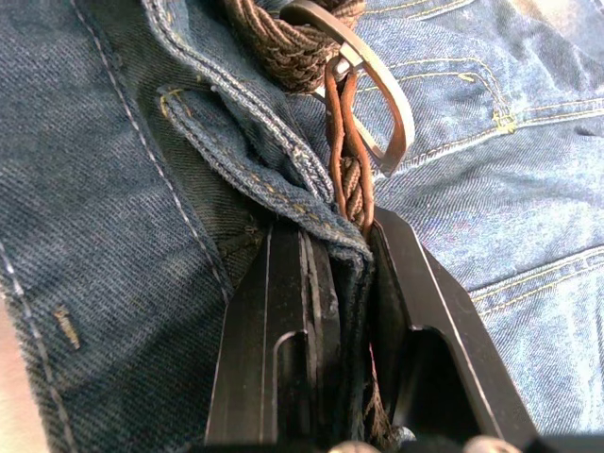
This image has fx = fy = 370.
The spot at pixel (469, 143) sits 13.7cm from the camera.
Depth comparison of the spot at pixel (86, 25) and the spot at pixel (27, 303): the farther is the spot at pixel (86, 25).
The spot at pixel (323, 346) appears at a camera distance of 6.2cm.
